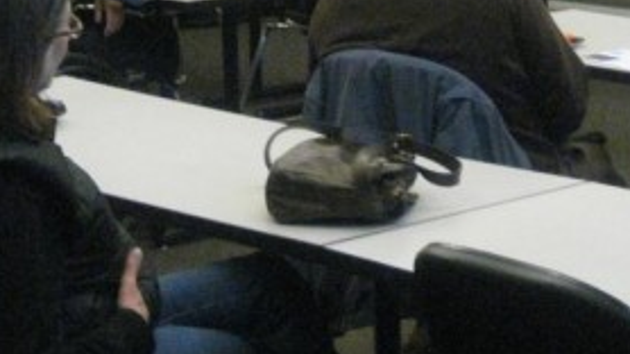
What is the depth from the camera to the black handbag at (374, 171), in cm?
289.8
